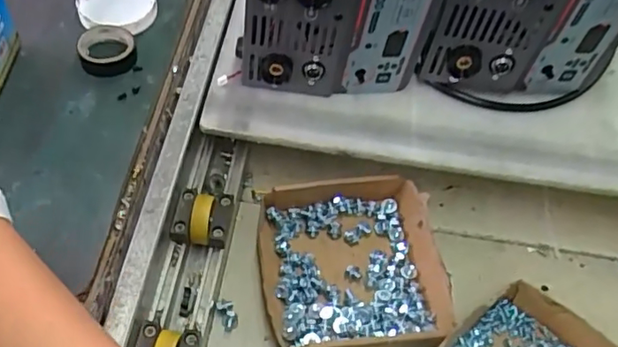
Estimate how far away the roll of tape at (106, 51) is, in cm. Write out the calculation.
Endpoints: (76, 52), (137, 52)
Real span ≈ 6.3 cm
Apparent span = 137 - 76 = 61 px
Focal length ≈ 570 px
Depth = focal length × real span / apparent span = 570 × 6.3 / 61 = 58.9 cm
